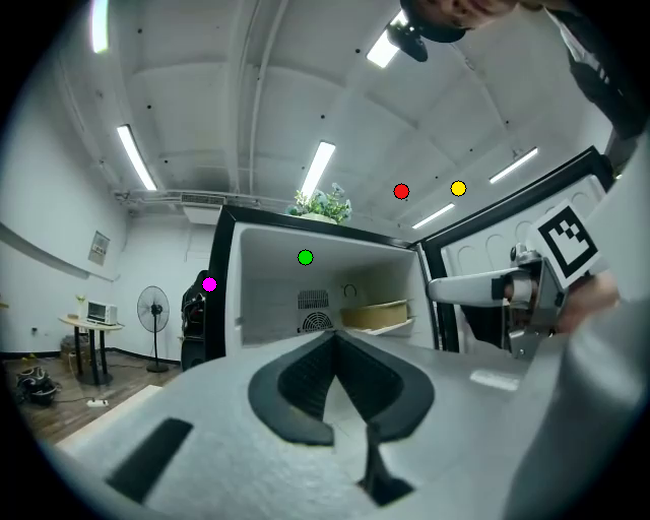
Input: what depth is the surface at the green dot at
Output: 0.28 meters
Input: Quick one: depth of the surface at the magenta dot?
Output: 0.13 meters
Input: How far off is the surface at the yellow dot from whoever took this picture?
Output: 3.22 meters
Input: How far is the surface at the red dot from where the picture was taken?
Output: 3.53 meters
